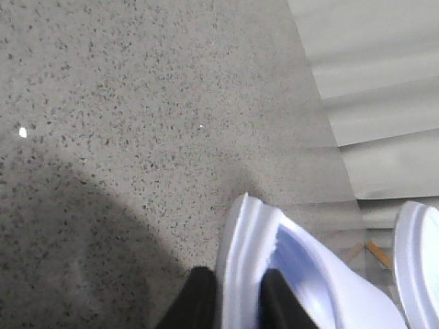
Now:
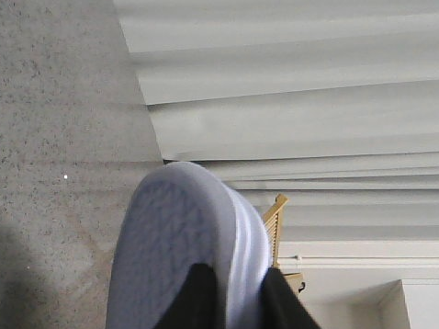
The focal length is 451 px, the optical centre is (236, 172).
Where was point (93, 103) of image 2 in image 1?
[295, 151]
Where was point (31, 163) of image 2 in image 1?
hidden
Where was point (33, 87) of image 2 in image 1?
[252, 145]
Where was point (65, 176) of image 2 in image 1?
hidden
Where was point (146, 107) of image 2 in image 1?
[338, 149]
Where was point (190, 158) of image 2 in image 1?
[380, 197]
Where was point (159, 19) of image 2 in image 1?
[350, 63]
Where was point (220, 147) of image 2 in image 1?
[419, 183]
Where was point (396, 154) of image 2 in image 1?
out of view
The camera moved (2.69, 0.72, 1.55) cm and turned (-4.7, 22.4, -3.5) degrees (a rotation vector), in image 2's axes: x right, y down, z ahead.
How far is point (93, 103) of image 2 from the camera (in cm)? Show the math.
Match in image 1: (295, 151)
Lens distortion: small
Without the rotation = (295, 151) rotated by (4.7, -22.4, 3.5) degrees = (118, 110)
Shift in x = 118 - 93 = 25 px
Pixels from centre = 118 - 236 = -118 px
Depth = (focal length * move right - pixels from centre * move ahead) / shift = (451 * 2.69 - (-118) * 1.55) / 25 = (1213.19 - (-182.9)) / 25 = 1396.09 / 25 = 55.8 cm
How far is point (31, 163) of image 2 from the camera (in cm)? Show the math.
Match in image 1: hidden, so can't triangulate
Depth by eye: about 40.5 cm
